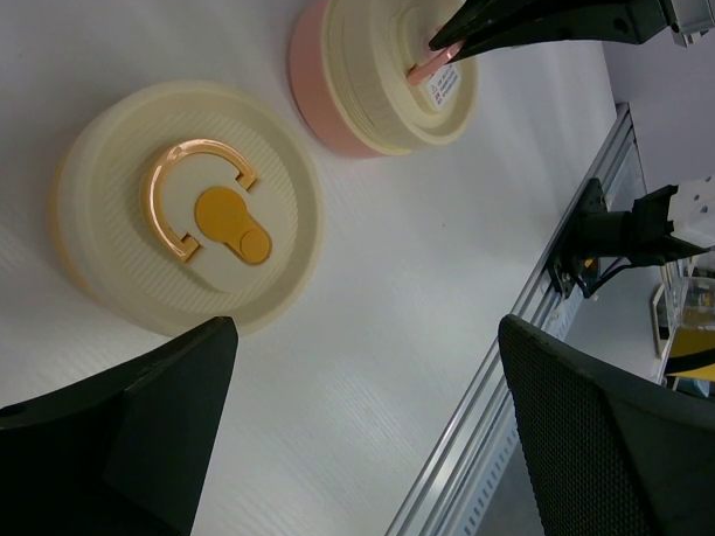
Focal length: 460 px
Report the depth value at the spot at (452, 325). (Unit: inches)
About 17.5in.
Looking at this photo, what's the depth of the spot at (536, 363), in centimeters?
About 11.6cm.
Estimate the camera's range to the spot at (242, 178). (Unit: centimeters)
About 21.2cm.
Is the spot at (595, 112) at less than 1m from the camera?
Yes.
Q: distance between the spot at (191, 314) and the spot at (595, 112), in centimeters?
About 70.7cm.
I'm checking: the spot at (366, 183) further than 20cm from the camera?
Yes.
